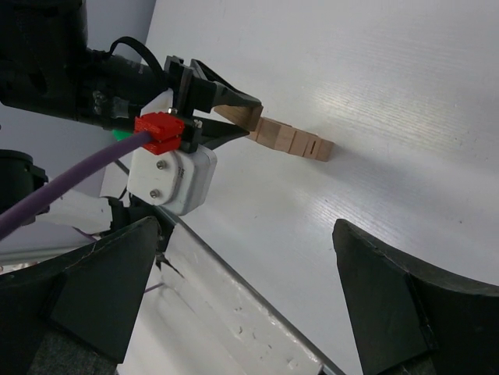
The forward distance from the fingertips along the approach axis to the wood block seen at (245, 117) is 0.176 meters.
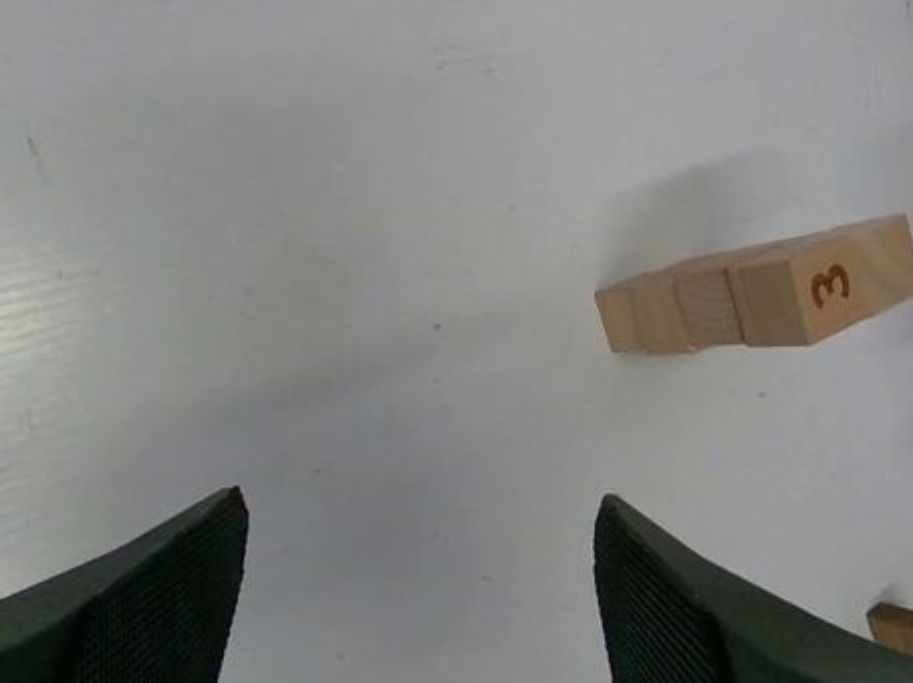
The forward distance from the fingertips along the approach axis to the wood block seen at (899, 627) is 0.102 meters.
